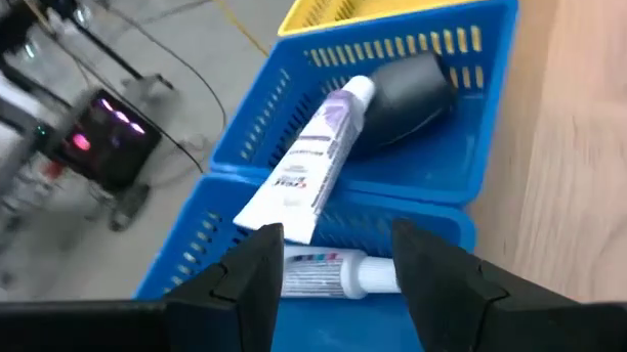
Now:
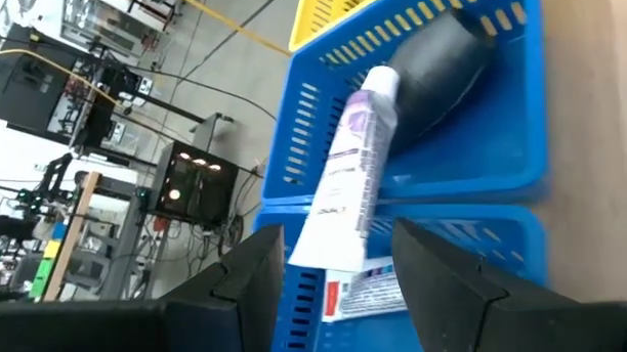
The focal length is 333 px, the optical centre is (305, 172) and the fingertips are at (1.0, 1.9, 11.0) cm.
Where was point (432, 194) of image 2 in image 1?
[384, 192]
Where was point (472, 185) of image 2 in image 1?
[418, 192]
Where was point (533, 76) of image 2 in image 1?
[485, 123]
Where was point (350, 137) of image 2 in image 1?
[324, 126]
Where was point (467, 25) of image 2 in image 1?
[442, 69]
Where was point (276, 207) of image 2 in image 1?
[224, 174]
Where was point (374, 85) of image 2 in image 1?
[354, 90]
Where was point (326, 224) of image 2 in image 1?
[281, 196]
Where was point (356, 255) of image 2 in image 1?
[307, 228]
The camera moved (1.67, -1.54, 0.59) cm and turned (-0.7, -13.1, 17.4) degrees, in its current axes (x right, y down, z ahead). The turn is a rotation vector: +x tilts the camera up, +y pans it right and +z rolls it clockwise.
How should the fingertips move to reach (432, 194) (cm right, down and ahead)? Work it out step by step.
In image 1: (384, 192)
Lens distortion: small
With the camera's turn undone = (384, 192) rotated by (0.7, 13.1, -17.4) degrees = (471, 151)
Shift in y = 151 − 194 = -43 px
Pixels from centre = 151 − 172 = -21 px
Depth = (focal length × move down − pixels from centre × move ahead) ÷ shift = (333 × (-1.54) − (-21) × 0.59) ÷ (-43) = (-512.82 − (-12.39)) ÷ (-43) = -500.43 ÷ (-43) = 11.6 cm
Right of the camera = (x − centre x) × depth ÷ focal length = (432 − 305) × 11.6 ÷ 333 = 4.4 cm
Down from the camera = (y − centre y) × depth ÷ focal length = (194 − 172) × 11.6 ÷ 333 = 0.8 cm
Offset = (right, down, depth) − fingertips = (4.4, 0.8, 11.6) − (1.0, 1.9, 11.0) = (3.4, -1.1, 0.6) cm
Between the fingers? maybe
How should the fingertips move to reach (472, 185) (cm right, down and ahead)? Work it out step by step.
In image 1: (418, 192)
Lens distortion: small
With the camera's turn undone = (418, 192) rotated by (0.7, 13.1, -17.4) degrees = (511, 139)
Shift in y = 139 − 185 = -46 px
Pixels from centre = 139 − 172 = -33 px
Depth = (focal length × move down − pixels from centre × move ahead) ÷ shift = (333 × (-1.54) − (-33) × 0.59) ÷ (-46) = (-512.82 − (-19.47)) ÷ (-46) = -493.35 ÷ (-46) = 10.7 cm
Right of the camera = (x − centre x) × depth ÷ focal length = (472 − 305) × 10.7 ÷ 333 = 5.4 cm
Down from the camera = (y − centre y) × depth ÷ focal length = (185 − 172) × 10.7 ÷ 333 = 0.4 cm
Offset = (right, down, depth) − fingertips = (5.4, 0.4, 10.7) − (1.0, 1.9, 11.0) = (4.4, -1.5, -0.3) cm
Between the fingers? maybe
